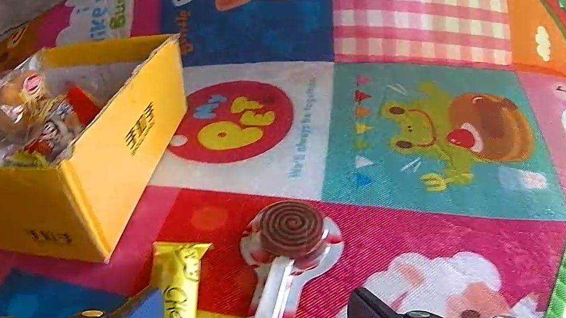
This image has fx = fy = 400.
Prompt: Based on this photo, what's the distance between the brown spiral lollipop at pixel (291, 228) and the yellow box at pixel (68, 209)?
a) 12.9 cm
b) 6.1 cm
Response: a

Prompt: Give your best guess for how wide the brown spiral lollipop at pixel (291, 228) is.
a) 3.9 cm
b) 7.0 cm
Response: a

